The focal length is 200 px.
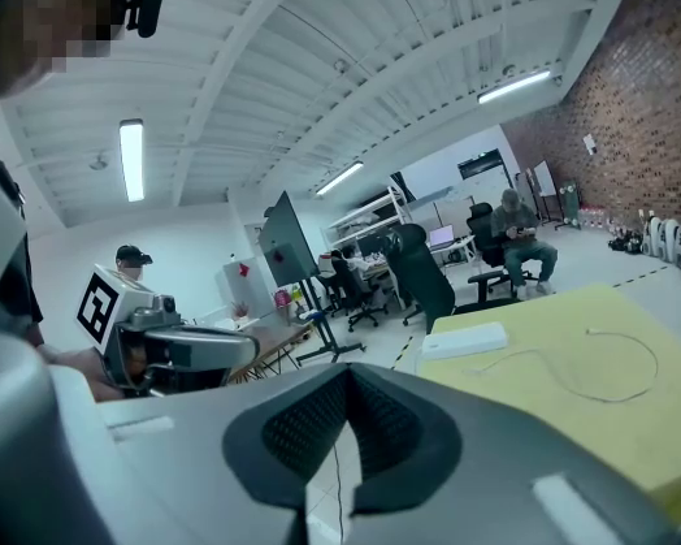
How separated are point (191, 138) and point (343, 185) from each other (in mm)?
3441

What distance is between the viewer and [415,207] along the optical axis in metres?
4.77

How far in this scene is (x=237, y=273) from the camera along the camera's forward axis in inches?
97.71

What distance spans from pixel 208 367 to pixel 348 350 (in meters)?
2.12

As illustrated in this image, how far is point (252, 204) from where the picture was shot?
11.036 feet

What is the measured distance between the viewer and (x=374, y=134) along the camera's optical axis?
9.875 ft

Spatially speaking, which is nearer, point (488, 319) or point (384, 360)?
point (488, 319)

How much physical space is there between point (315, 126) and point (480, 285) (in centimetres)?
271.0

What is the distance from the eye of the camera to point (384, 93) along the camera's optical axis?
1972mm

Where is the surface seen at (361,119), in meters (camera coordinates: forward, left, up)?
(2.460, -0.293, 2.281)

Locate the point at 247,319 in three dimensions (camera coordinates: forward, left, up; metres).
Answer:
(2.051, 1.023, -0.516)

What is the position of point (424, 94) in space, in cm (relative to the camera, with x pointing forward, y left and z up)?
(208.4, -117.7, 257.2)

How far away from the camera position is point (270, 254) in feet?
7.19

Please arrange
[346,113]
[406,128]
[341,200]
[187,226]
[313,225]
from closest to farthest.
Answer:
[346,113], [187,226], [406,128], [313,225], [341,200]

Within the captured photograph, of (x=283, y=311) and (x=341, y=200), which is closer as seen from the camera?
(x=283, y=311)

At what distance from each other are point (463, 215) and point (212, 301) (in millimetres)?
5247

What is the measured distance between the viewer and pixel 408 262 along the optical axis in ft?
3.59

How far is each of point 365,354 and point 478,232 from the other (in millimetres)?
1986

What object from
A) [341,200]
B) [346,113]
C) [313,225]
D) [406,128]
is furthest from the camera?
[341,200]

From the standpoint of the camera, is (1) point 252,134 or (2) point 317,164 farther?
(2) point 317,164

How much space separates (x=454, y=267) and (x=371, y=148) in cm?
306.0

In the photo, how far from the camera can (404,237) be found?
103.0cm

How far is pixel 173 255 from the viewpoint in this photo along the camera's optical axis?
2354mm
